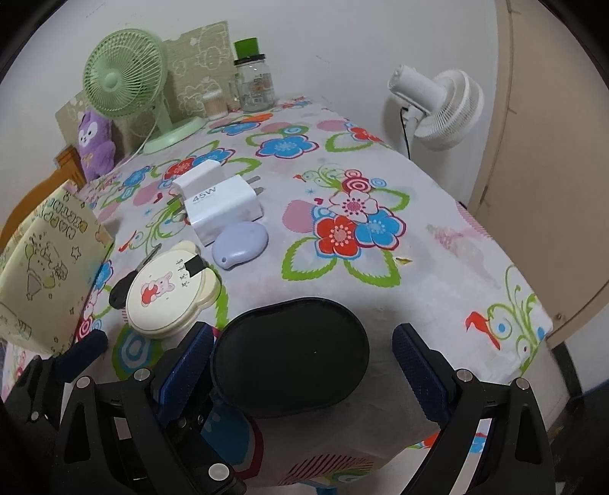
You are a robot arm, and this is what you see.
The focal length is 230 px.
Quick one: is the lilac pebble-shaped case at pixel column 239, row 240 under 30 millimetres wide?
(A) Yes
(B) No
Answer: B
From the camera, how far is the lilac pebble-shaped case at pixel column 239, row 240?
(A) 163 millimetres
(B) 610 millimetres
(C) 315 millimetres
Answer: A
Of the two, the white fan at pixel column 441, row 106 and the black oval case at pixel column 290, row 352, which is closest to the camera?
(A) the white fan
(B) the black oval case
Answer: B
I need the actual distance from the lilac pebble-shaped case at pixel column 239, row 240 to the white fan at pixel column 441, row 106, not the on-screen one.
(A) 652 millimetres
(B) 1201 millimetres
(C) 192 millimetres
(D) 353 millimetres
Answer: A
